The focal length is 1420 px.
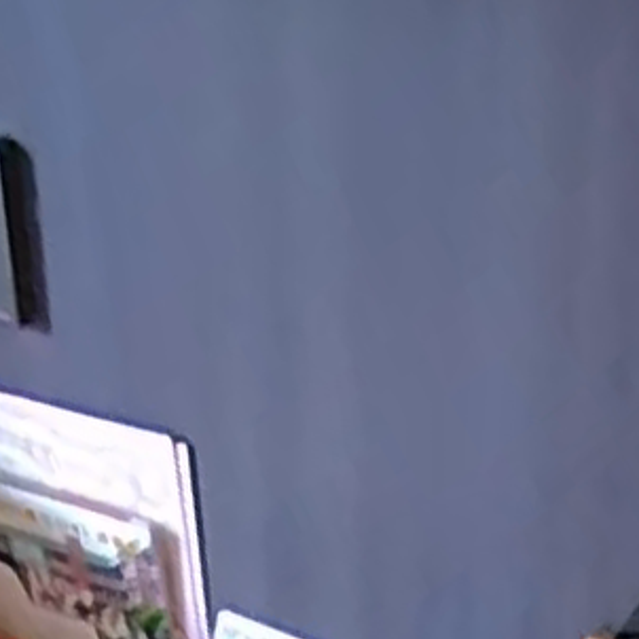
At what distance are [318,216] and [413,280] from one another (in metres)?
0.046

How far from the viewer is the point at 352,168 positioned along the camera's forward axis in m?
0.540

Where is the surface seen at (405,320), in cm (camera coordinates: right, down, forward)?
(3.4, 0.0, 56.9)

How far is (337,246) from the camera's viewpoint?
1.868 feet

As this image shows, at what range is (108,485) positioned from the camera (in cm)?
66.6

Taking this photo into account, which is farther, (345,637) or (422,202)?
(345,637)

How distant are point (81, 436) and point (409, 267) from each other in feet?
0.631

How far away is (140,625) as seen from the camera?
69.2 cm

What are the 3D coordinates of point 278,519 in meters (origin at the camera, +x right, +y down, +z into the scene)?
(-0.018, 0.090, 0.644)

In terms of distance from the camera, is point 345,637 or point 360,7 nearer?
point 360,7

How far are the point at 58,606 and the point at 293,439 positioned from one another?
173 mm

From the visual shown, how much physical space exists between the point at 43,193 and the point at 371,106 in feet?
0.551

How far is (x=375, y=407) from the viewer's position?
59.9 cm

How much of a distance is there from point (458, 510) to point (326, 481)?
65mm

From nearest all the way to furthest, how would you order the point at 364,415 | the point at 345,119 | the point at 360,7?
the point at 360,7
the point at 345,119
the point at 364,415

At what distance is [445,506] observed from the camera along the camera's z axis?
0.592 m

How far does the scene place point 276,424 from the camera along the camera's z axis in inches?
24.78

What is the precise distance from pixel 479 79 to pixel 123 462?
0.880 ft

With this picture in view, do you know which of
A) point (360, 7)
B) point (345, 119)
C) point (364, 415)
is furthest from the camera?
point (364, 415)

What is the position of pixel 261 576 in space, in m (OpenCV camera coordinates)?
(-0.026, 0.118, 0.656)

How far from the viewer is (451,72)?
0.483 metres

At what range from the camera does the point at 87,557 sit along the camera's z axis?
0.687 meters

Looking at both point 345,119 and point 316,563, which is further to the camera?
point 316,563
